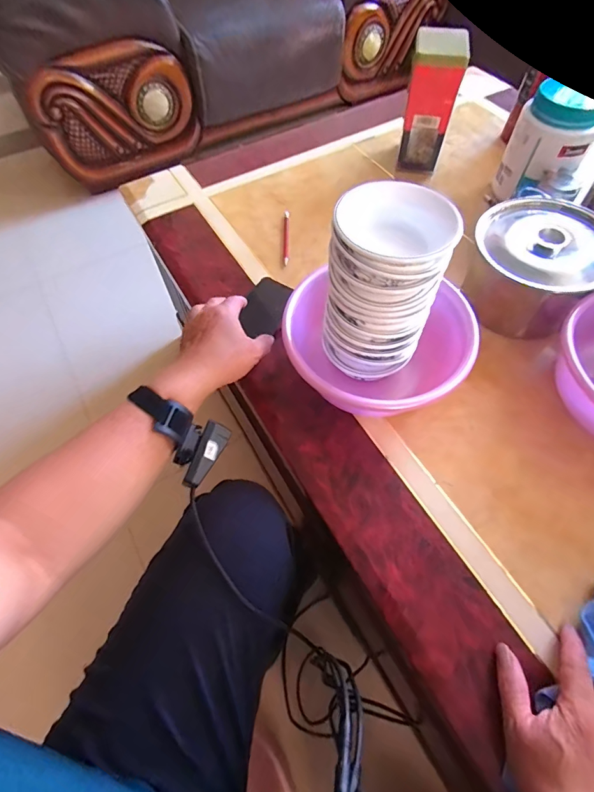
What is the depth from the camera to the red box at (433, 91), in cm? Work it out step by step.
Opposite edges: (445, 27), (423, 173)
Actual span across the line of sight ≈ 26.4 cm
Span in pixels = √((445 − 423)² + (173 − 27)²) = 148 px
Focal length ≈ 400 px
Distance from the camera = focal length × actual span ÷ span in pixels = 400 × 26.4 ÷ 148 = 71.4 cm
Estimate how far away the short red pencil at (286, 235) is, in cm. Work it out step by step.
Opposite edges: (286, 210), (285, 266)
Actual span across the line of sight ≈ 9.6 cm
Span in pixels = √((286 − 285)² + (266 − 210)²) = 56 px
Distance from the camera = focal length × actual span ÷ span in pixels = 400 × 9.6 ÷ 56 = 68.6 cm
